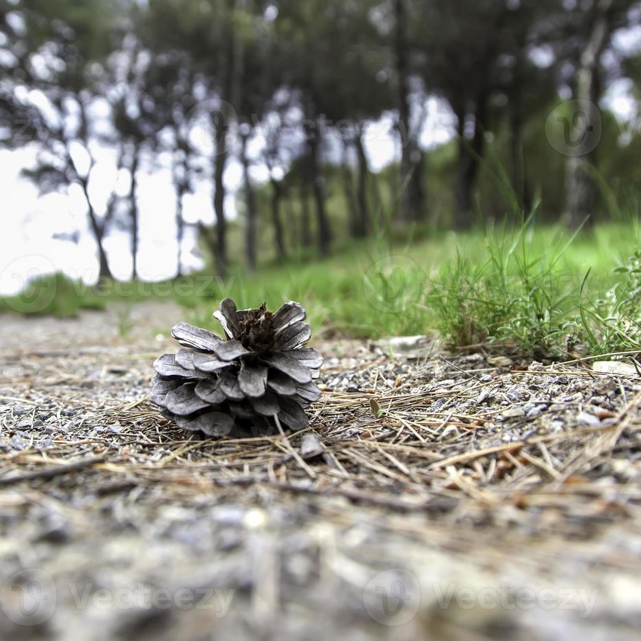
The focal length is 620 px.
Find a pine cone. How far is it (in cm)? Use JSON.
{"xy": [239, 373], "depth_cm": 25.1}
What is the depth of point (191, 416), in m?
0.251
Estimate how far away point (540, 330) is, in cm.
30.5
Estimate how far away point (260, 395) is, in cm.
24.2
